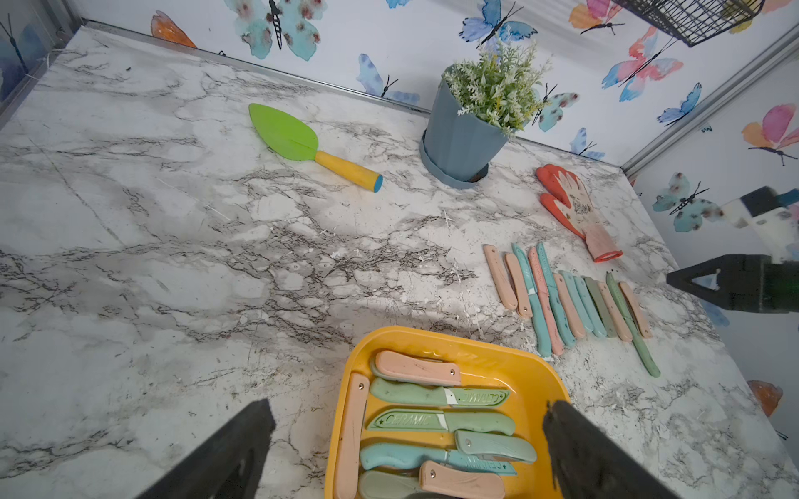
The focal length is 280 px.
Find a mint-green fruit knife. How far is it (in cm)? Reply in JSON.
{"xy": [392, 392], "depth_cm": 28.6}
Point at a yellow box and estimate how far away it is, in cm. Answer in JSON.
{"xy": [492, 366], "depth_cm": 31.6}
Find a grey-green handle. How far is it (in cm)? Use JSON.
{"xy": [487, 421], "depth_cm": 28.9}
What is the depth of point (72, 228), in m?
0.266
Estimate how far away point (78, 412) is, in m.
0.215
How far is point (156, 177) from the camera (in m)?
0.315
